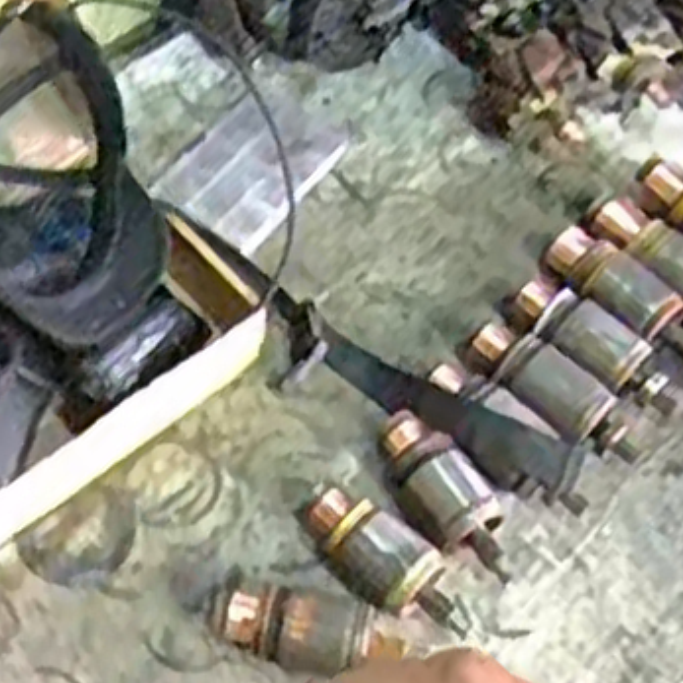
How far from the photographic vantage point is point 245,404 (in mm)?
953

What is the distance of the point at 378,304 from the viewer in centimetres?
102.4

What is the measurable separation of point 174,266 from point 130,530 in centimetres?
22.5

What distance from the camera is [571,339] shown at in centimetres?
96.9

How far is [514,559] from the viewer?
3.004ft

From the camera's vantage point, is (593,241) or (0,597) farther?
(593,241)

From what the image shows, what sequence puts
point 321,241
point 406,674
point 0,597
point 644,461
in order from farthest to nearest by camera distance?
point 321,241 > point 644,461 > point 0,597 > point 406,674

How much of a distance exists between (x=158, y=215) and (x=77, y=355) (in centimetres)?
14.3

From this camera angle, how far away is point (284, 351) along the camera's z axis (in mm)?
965

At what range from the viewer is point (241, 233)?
3.437 ft

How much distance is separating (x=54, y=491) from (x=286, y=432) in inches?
6.83

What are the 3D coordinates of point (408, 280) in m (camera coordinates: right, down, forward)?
(0.053, -0.049, 1.037)

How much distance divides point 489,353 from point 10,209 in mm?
373

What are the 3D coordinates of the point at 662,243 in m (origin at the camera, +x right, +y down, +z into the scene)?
(0.247, -0.077, 1.020)

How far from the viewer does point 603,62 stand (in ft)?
3.550

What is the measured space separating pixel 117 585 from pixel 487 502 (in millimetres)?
258

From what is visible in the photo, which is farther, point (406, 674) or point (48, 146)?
point (48, 146)

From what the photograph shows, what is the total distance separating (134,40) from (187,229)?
25.5 cm

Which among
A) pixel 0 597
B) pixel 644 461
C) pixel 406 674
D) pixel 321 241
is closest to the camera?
pixel 406 674

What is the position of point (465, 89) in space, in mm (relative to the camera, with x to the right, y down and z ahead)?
(108, -221, 1131)

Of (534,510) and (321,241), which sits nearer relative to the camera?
(534,510)

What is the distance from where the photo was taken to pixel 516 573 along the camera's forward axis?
0.912 metres

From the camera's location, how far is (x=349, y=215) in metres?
1.073
